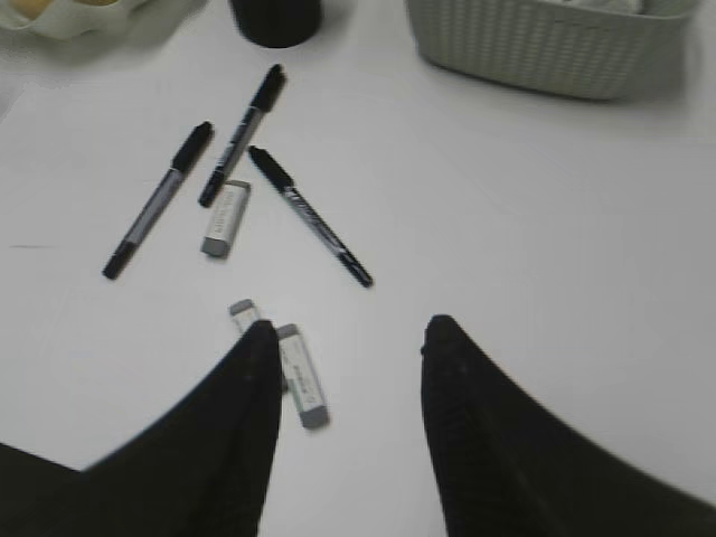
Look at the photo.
The basket at pixel (537,46) and the eraser at pixel (301,376) differ in depth, and the closer of them is the eraser.
The distance of the basket at pixel (537,46) from the eraser at pixel (301,376) is about 10.8 inches.
The pens at pixel (303,212) and the point at (470,222) sit about 4.5 inches from each other.
The pens at pixel (303,212) sits 14.9 inches from the camera.
The range from the camera to the point at (516,242) is 14.5 inches.
From the lens, the point at (389,74) is about 17.5 inches away.
The actual distance between the point at (139,393) and the point at (382,222) is close to 7.4 inches.
The distance from the point at (150,281) to the point at (389,74) is 9.6 inches.
